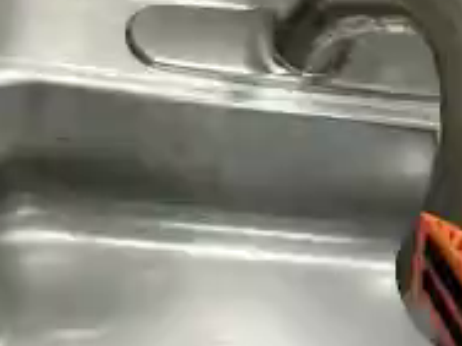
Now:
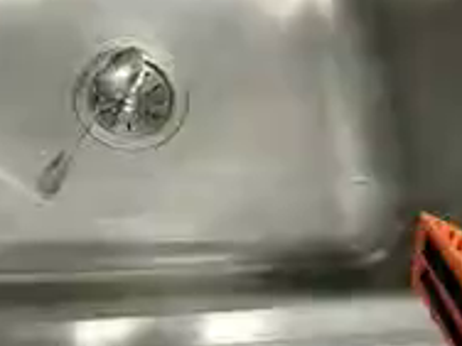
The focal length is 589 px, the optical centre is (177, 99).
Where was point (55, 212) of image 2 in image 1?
out of view
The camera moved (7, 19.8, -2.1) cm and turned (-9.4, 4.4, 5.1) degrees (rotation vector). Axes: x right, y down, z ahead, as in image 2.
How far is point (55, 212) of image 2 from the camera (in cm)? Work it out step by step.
In image 1: out of view, so can't triangulate
Depth ≈ 52.3 cm
